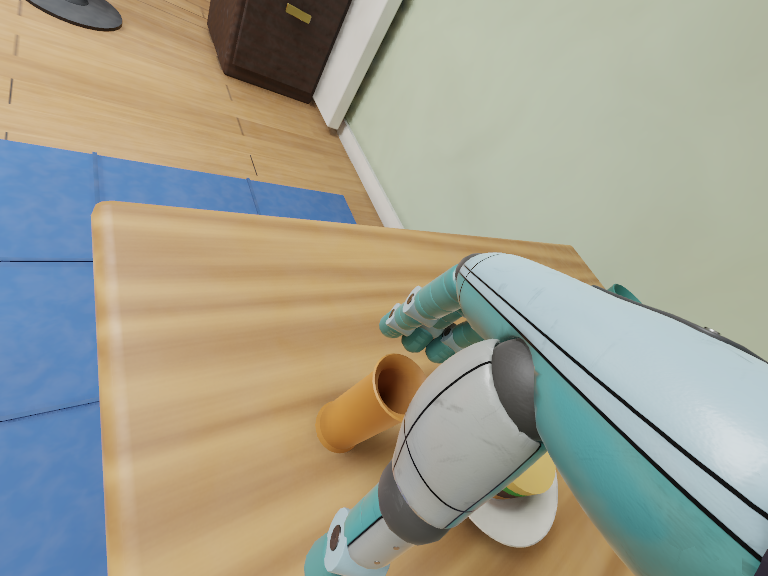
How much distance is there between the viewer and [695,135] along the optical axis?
0.865 metres

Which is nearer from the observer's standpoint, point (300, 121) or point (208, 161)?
point (208, 161)

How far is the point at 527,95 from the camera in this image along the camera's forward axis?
119.6 cm

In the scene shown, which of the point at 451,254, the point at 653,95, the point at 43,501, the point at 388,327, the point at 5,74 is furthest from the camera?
the point at 5,74

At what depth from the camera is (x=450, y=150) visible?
1468 mm

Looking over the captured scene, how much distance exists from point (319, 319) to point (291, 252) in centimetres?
8.8

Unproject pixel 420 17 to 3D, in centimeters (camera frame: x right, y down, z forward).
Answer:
(17.6, -130.4, 156.3)

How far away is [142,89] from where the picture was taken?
55.07 inches

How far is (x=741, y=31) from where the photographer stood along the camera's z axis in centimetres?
79.6

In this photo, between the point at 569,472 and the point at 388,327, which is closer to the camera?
the point at 569,472

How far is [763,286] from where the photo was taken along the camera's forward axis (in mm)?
789

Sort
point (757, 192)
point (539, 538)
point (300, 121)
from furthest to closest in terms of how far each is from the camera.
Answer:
point (300, 121) > point (757, 192) > point (539, 538)

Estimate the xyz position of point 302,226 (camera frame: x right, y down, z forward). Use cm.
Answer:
(-10.1, -7.6, 40.1)

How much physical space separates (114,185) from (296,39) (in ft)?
4.234

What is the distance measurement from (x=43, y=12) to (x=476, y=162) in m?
1.899

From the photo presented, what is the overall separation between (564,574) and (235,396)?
0.366 m

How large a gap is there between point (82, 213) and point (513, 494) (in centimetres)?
128.1

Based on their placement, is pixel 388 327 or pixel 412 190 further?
pixel 412 190

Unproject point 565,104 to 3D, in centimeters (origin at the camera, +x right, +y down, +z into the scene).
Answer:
(61.6, -62.3, 110.1)

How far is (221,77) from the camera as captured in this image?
176.7cm

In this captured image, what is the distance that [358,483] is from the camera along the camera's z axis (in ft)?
0.876

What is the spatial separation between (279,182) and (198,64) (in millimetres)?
860

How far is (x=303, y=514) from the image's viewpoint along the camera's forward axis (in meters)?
0.235
